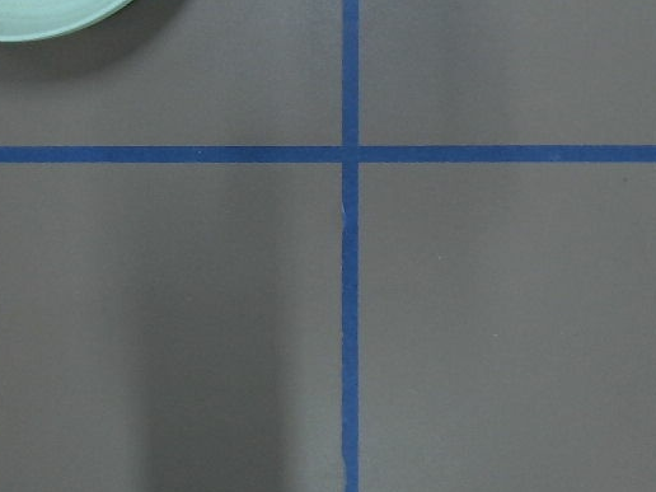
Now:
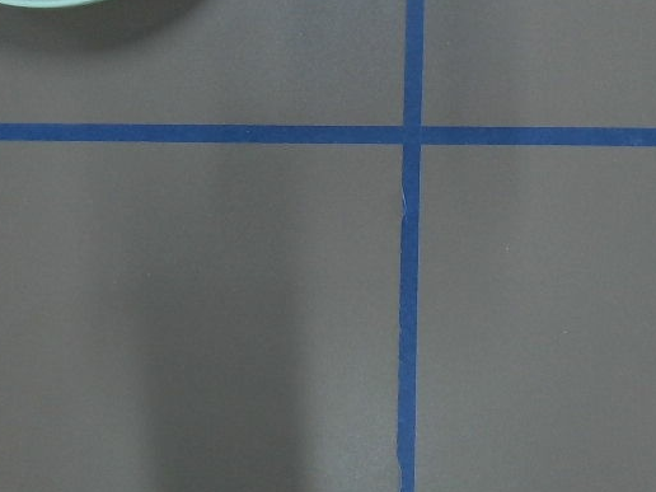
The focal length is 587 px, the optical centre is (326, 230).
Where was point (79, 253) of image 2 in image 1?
[44, 266]
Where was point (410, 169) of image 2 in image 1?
[349, 185]
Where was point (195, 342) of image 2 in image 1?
[151, 348]
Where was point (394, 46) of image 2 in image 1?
[333, 73]
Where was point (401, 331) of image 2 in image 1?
[343, 335]
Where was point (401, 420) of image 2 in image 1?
[344, 419]
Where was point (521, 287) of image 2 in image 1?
[454, 293]
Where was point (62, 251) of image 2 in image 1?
[28, 264]
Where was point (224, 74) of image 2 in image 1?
[178, 100]
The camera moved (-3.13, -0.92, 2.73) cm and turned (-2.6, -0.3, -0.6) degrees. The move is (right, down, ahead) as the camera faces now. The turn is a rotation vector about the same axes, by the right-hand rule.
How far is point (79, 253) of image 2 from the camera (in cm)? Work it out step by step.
Match in image 1: (44, 266)
Lens distortion: small
Corrected for the turn = (44, 266) rotated by (2.6, 0.3, 0.6) degrees = (48, 236)
Disparity in x = 48 - 79 = -31 px
Pixels from centre = 48 - 326 = -278 px
Depth = (focal length * move right - pixels from centre * move ahead) / disparity = (587 * (-3.13) - (-278) * 2.73) / (-31) = (-1837.31 - (-758.94)) / (-31) = -1078.37 / (-31) = 34.8 cm
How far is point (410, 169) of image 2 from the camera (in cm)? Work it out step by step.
Match in image 1: (349, 185)
Lens distortion: small
Corrected for the turn = (349, 185) rotated by (2.6, 0.3, 0.6) degrees = (353, 158)
Disparity in x = 353 - 410 = -57 px
Pixels from centre = 353 - 326 = 27 px
Depth = (focal length * move right - pixels from centre * move ahead) / disparity = (587 * (-3.13) - 27 * 2.73) / (-57) = (-1837.31 - 73.71) / (-57) = -1911.02 / (-57) = 33.5 cm
